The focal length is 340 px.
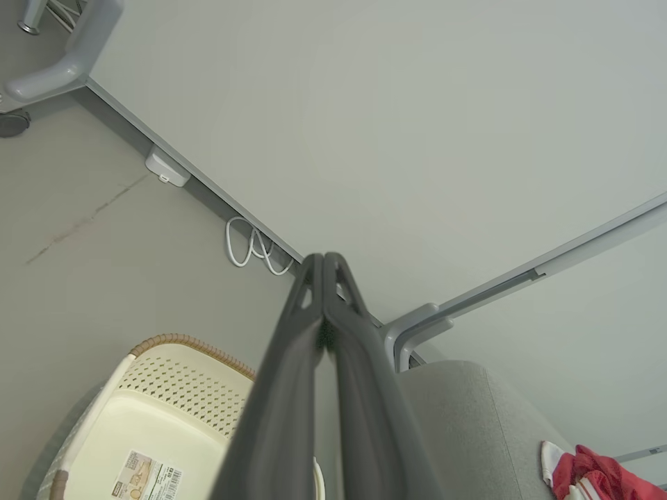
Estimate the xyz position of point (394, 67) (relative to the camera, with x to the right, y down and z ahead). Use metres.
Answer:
(0.108, -0.319, 0.578)

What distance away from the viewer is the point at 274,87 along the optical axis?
61.5 centimetres

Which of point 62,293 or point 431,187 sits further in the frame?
point 431,187

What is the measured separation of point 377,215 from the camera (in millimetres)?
764

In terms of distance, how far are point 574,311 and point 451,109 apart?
0.651 meters

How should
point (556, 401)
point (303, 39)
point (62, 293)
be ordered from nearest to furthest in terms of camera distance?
point (62, 293)
point (303, 39)
point (556, 401)

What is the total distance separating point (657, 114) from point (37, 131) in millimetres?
1118

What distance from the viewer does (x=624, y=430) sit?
1182 mm

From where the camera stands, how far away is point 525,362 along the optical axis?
1024mm

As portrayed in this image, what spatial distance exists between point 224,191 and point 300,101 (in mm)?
270

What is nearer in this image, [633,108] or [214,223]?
[633,108]

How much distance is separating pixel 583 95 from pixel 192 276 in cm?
80.1

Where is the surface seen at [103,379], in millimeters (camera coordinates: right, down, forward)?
(-323, 182, 471)

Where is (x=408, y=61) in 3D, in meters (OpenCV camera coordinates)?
(0.129, -0.326, 0.570)

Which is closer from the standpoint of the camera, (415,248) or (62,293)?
(62,293)

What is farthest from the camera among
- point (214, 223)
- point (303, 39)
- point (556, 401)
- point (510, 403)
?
point (556, 401)

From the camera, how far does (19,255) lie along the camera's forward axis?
46.8 centimetres

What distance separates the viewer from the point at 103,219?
594mm

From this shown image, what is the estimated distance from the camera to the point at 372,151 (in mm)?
674

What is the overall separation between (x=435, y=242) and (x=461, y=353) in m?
0.442

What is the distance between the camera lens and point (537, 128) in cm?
61.8

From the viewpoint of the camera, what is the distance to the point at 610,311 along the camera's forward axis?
2.834 ft

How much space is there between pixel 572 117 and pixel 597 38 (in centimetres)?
12.8
